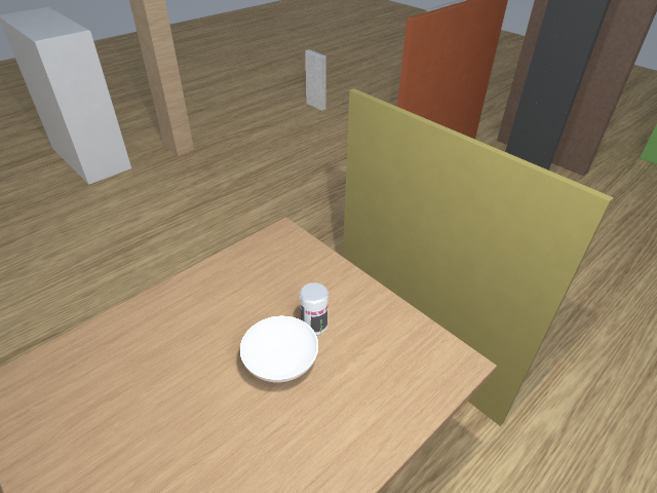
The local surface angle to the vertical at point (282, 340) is 54 deg.
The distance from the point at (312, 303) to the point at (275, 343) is 0.142 m.
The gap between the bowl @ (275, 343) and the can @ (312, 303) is 0.011 m.
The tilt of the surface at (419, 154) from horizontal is 90 deg.
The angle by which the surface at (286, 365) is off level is 0 deg.
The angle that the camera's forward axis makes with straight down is 49 deg.
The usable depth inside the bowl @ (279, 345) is 0.054 m.
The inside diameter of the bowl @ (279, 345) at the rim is 0.167 m.
